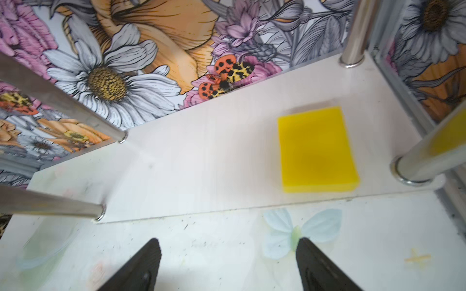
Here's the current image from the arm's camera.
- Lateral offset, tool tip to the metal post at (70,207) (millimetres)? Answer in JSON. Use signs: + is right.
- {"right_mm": -263}
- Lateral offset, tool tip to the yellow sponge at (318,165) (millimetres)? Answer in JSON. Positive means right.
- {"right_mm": 93}
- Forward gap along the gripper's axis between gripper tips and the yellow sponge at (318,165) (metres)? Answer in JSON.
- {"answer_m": 0.087}
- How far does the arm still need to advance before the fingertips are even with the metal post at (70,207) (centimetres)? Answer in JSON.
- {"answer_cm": 13.8}
